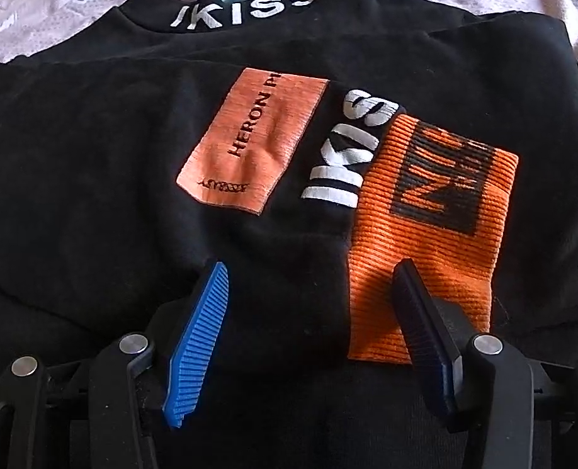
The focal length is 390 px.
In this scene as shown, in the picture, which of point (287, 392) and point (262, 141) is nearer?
point (287, 392)

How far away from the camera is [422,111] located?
151mm

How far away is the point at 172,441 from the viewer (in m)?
0.109

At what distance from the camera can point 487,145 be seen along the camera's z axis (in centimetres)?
12.7

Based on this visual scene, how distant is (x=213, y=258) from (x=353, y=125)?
0.230ft

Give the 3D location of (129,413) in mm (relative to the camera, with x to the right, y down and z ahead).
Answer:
(-29, 34, 62)

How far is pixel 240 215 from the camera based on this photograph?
0.131m

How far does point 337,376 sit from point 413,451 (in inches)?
1.32

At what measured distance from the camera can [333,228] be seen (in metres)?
0.123

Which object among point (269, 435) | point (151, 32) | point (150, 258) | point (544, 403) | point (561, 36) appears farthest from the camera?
point (151, 32)

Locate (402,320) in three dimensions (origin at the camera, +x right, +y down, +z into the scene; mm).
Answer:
(31, 25, 104)

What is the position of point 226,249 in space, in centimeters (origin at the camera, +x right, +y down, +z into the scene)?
(-2.0, 0.5, 12.6)

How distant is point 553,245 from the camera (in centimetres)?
11.2

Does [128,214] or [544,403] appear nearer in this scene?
[544,403]

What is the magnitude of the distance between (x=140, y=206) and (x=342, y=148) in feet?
0.254

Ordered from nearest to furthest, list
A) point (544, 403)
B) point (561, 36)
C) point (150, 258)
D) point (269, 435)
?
1. point (544, 403)
2. point (269, 435)
3. point (150, 258)
4. point (561, 36)

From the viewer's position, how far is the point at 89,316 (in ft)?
0.416

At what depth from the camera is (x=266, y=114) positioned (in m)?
0.152

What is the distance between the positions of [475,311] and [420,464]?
5.0cm

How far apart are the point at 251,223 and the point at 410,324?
61 mm

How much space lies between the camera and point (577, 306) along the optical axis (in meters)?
0.103

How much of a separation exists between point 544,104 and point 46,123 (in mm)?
239

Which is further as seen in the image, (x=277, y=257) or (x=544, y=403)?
(x=277, y=257)
